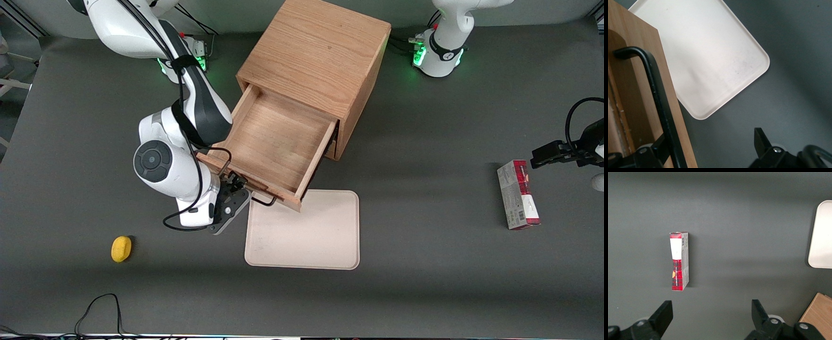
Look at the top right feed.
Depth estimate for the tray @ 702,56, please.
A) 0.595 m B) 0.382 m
B) 0.382 m

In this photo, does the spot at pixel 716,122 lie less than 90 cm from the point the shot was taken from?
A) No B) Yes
B) Yes

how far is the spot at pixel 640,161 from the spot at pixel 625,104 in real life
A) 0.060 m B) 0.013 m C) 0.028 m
A) 0.060 m

